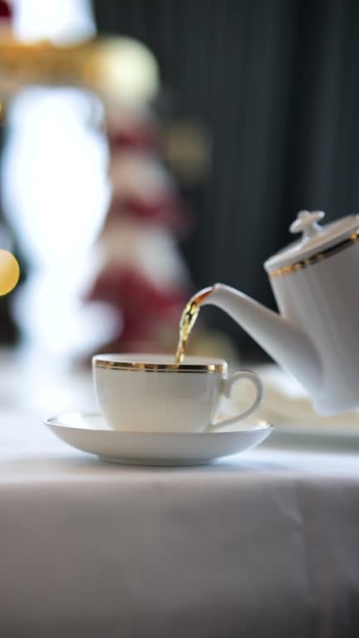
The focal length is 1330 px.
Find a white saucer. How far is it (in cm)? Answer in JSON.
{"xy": [154, 442], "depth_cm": 84.9}
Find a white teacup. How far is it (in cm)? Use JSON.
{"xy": [165, 393], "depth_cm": 88.0}
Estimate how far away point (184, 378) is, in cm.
87.9
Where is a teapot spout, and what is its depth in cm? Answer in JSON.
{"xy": [271, 333], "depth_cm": 95.7}
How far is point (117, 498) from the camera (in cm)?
80.8
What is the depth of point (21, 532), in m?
0.796
